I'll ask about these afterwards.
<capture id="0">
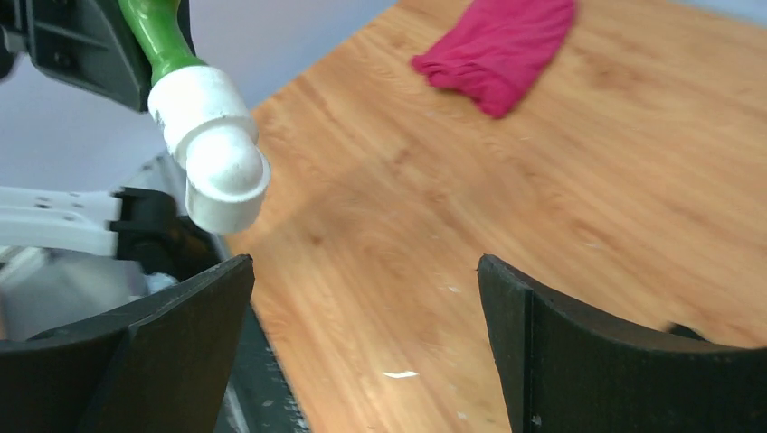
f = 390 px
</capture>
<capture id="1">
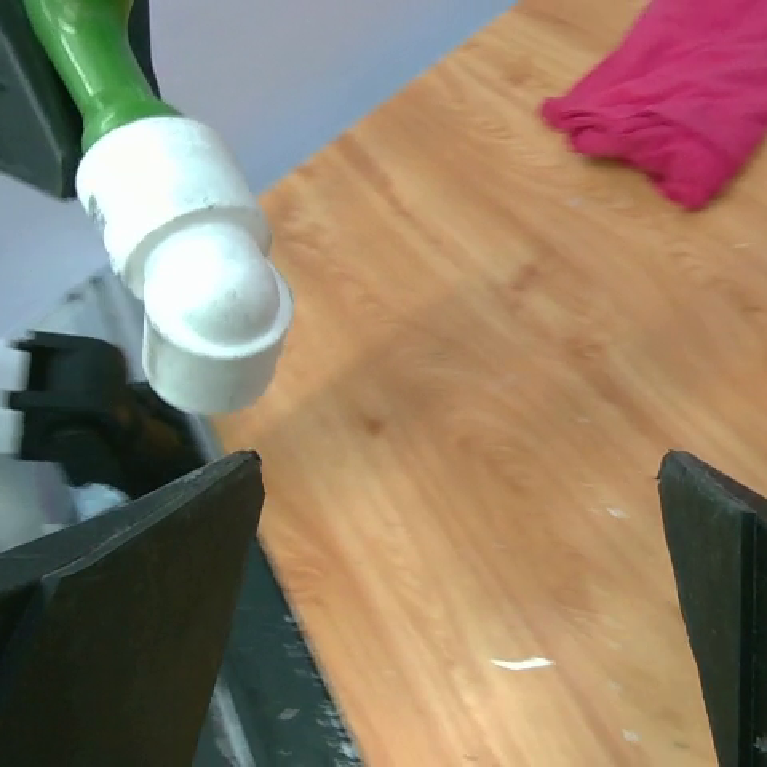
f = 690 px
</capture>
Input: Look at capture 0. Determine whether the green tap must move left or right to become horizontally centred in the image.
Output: right
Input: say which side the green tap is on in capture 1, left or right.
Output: left
